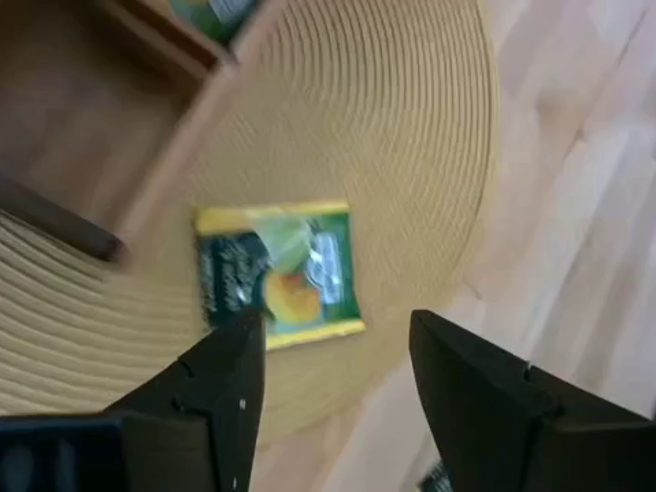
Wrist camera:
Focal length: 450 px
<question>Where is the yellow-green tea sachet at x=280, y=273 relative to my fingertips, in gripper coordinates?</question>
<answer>Left: 2.2 cm / down: 2.6 cm / forward: 9.5 cm.</answer>
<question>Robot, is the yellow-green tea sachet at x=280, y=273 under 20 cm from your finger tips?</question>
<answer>Yes.</answer>
